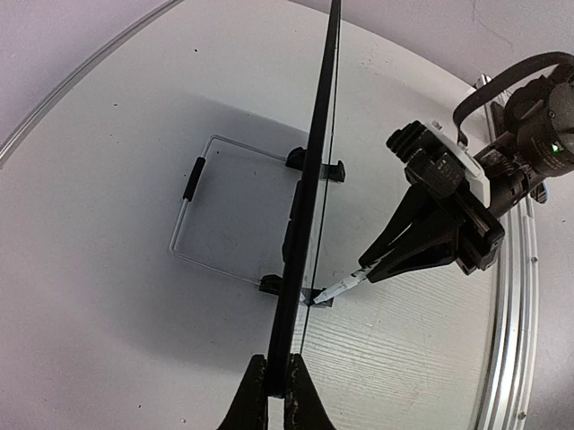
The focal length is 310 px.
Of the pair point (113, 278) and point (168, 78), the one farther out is point (168, 78).
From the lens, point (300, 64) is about 0.481 m away.
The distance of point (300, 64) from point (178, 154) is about 0.272 m.
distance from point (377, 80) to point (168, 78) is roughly 0.359 m
